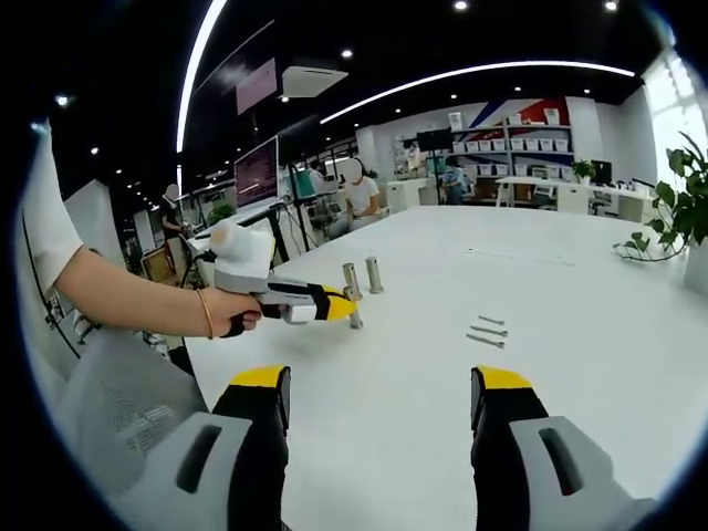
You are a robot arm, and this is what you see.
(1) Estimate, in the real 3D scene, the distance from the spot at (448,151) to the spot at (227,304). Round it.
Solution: 230in
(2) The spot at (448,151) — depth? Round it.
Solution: 191in
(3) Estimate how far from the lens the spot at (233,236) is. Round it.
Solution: 8in
